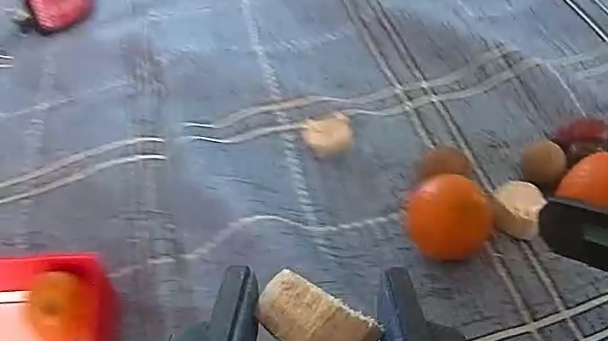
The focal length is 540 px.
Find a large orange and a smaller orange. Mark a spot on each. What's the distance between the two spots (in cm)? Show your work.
Large orange: at (447, 212), depth ≈ 20.2 cm
Smaller orange: at (61, 307), depth ≈ 18.6 cm
Difference in the image plane ≈ 15.3 cm
Depth difference = 20.2 - 18.6 = 1.6 cm
Distance = √(difference in the image plane² + depth difference²) = √(15.3² + 1.6²) = 15.4 cm
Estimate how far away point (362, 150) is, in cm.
26.9
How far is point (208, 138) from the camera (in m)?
0.283
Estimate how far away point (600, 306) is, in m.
0.189
